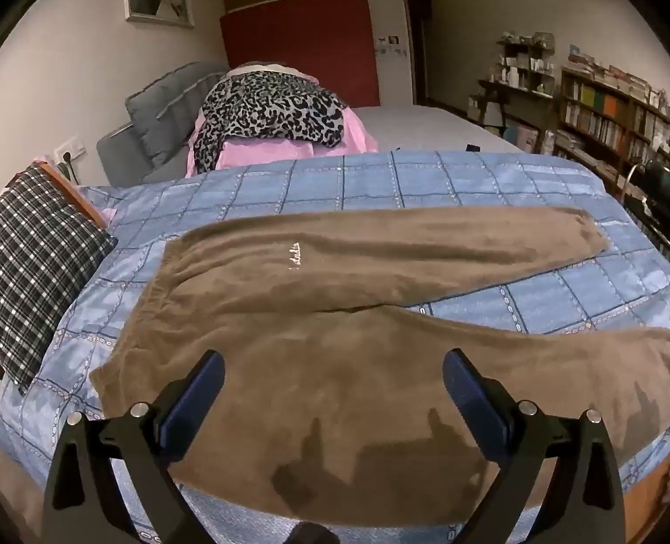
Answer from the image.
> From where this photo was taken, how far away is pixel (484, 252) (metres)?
0.378 metres
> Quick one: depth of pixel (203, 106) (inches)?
47.3 inches
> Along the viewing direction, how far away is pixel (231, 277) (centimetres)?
38.5 centimetres
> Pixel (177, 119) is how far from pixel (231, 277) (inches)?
52.4 inches
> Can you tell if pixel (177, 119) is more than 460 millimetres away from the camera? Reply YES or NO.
YES
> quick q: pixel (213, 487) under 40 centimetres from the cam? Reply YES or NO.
YES
